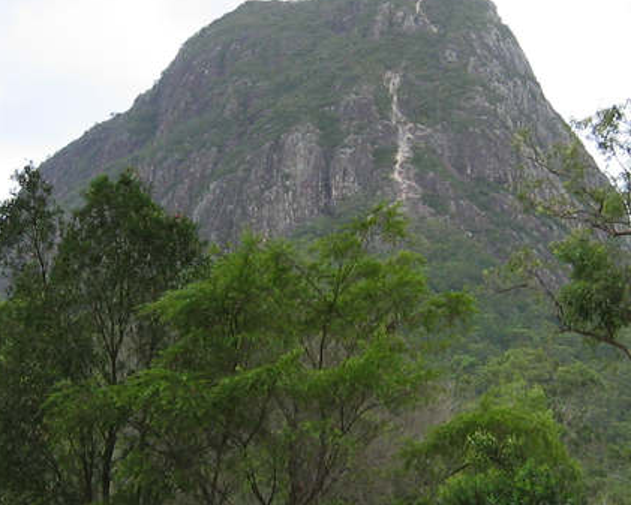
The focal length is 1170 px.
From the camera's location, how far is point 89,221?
1273 cm

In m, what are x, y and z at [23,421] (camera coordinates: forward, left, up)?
(12.08, 3.06, -1.77)

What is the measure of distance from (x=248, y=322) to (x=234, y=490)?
1.70 meters

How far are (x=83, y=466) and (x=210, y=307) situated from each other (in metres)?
2.59

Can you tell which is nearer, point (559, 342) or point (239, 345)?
point (239, 345)

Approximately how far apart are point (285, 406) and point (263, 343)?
638mm

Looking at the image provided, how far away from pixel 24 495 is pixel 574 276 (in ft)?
23.2

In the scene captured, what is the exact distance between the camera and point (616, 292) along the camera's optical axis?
14152 mm

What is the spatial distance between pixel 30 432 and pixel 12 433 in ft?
0.62

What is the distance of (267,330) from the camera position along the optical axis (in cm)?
1119

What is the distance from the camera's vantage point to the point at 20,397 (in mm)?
12052

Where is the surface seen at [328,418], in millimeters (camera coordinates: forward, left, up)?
(10791, -117, -1529)

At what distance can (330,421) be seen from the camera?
10683 mm

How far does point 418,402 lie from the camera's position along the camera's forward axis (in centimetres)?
1139

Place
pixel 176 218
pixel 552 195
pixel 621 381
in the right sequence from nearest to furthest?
pixel 176 218 < pixel 552 195 < pixel 621 381

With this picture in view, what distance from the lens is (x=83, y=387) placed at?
12.0 metres

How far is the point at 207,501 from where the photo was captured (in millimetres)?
11276

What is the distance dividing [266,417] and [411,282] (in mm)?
1895

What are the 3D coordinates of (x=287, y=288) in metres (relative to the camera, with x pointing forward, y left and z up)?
(11.18, 0.28, -0.34)

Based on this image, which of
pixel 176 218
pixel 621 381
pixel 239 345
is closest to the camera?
pixel 239 345

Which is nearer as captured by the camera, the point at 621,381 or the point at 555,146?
the point at 555,146

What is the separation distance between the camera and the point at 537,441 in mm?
12241

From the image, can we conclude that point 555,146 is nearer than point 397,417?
No
